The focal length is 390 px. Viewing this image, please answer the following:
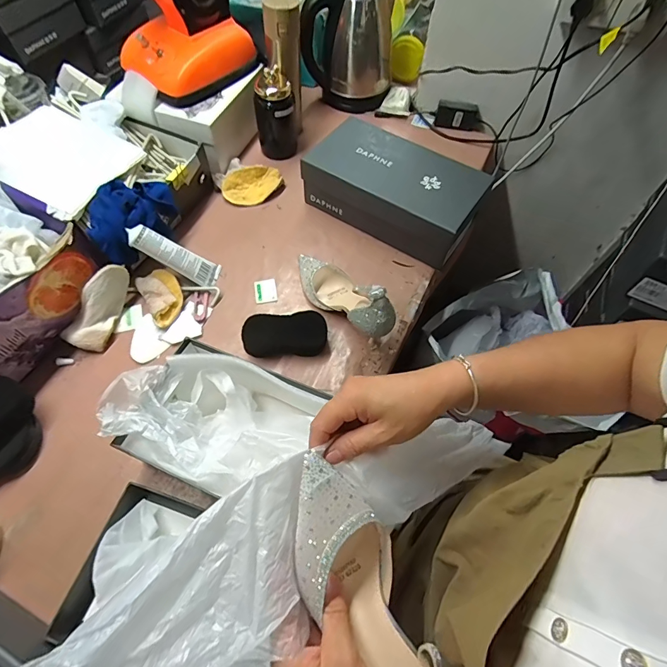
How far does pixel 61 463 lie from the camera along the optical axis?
0.529m

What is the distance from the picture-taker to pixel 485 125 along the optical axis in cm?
86.0

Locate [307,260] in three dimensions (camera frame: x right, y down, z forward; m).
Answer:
(-0.043, -0.123, 0.662)

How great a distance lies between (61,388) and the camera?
570 mm

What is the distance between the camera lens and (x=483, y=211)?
39.36 inches

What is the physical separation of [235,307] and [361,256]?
0.788 feet

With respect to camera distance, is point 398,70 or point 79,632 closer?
point 79,632

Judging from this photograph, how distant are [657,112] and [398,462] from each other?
0.935 metres

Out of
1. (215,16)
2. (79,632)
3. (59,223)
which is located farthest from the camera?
(215,16)

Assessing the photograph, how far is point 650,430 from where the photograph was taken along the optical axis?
0.242m

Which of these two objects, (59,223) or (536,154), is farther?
(536,154)

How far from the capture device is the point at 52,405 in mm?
558

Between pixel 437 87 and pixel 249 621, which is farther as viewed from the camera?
pixel 437 87

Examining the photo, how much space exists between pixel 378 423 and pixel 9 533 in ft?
1.597

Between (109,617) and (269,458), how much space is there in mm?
223

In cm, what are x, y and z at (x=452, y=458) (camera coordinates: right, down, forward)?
(12.3, 12.9, 40.7)

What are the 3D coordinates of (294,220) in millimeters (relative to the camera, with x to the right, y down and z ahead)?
(-73, -213, 739)

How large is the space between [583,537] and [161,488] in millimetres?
476

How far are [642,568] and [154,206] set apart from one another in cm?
69.6

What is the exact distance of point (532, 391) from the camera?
0.347m

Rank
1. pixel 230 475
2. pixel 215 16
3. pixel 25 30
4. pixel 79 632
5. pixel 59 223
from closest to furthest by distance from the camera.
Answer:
pixel 79 632
pixel 230 475
pixel 59 223
pixel 215 16
pixel 25 30

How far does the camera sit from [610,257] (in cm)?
97.2

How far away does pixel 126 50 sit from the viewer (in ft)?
2.331
